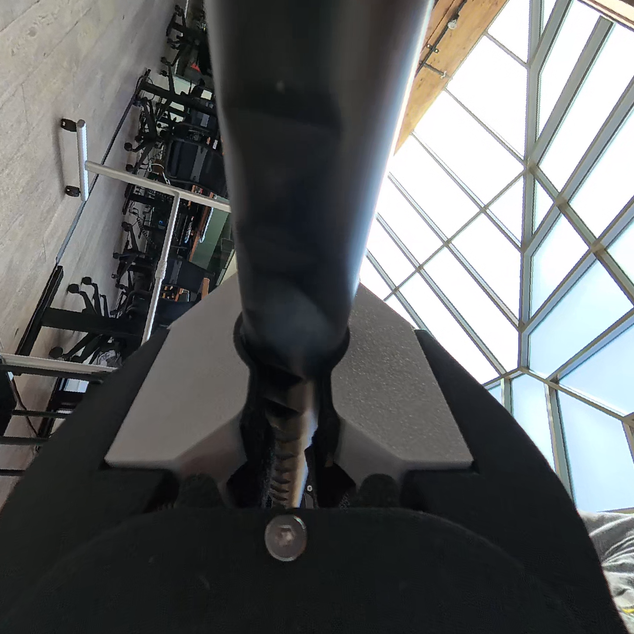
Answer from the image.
1. What's the 3D distance the point at 449,445 to the point at 98,144? Roughly is fine.
About 2.54 m
2. does the point at 98,144 sit closer to the lens than the point at 449,445 does
Answer yes or no.
No
3. Give me the range from the camera to the point at 145,51. Roughly is fine.
About 2.71 m
4. Estimate how far from the lens the point at 327,306 is. Roughly is fine.
About 0.07 m
5. Tell me the distance from the viewpoint to the point at 217,437. Roughly is fine.
About 0.07 m
